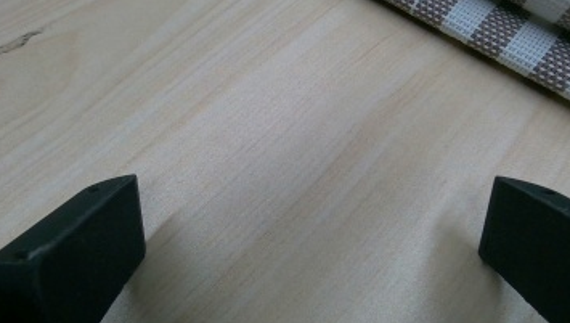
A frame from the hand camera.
pixel (403, 45) depth estimate = 13.4 cm.
pixel (23, 167) depth (from camera) = 10.8 cm.
Distance (pixel (66, 118), pixel (466, 225)) = 13.3 cm.
pixel (522, 79) range from camera = 12.8 cm.
